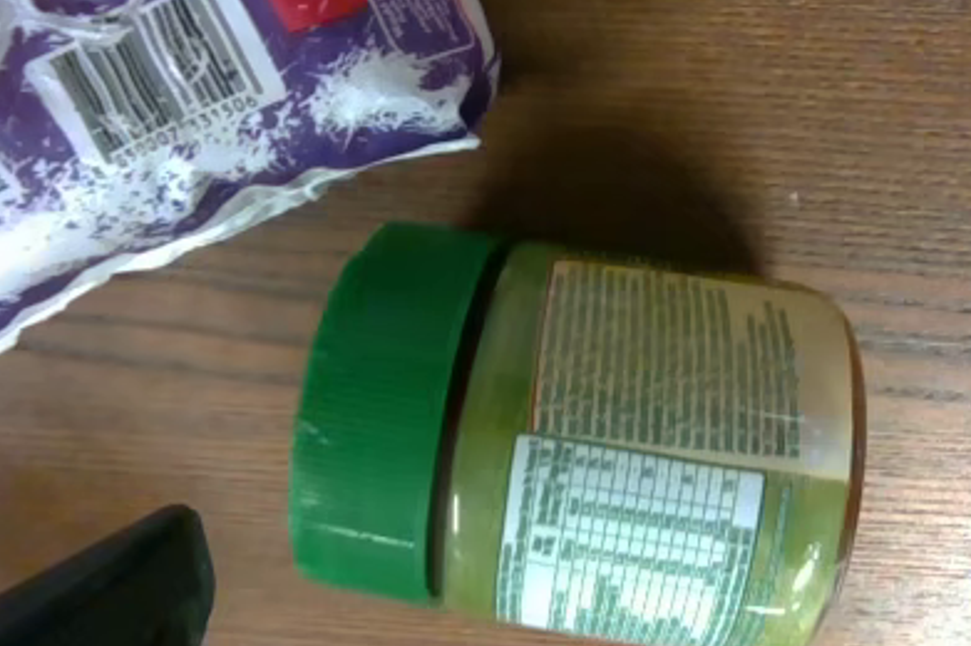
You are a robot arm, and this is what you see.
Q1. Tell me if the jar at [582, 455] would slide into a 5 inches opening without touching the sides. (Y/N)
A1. Y.

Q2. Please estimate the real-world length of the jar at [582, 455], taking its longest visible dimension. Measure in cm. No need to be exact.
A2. 8 centimeters.

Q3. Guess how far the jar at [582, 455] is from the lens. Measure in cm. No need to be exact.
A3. 12 centimeters.

